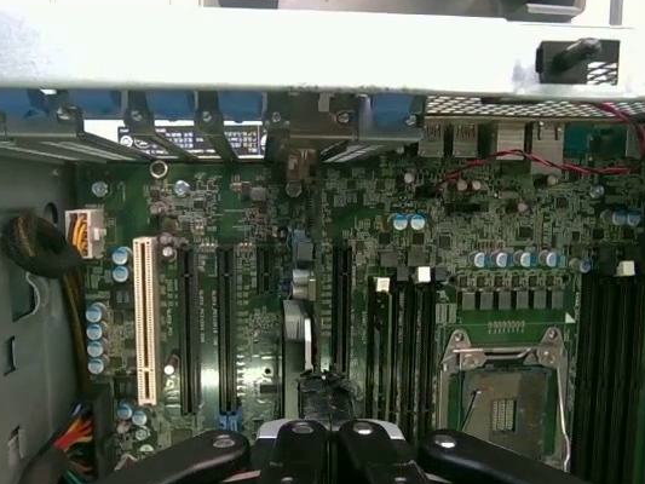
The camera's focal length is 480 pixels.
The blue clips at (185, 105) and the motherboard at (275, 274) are 0.136 m apart.
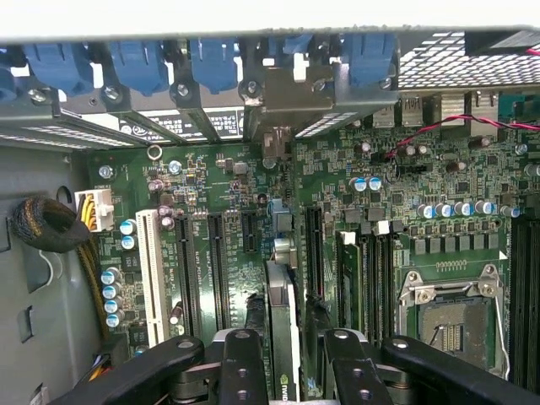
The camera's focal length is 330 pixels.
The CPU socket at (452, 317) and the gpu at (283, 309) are 0.148 m apart.
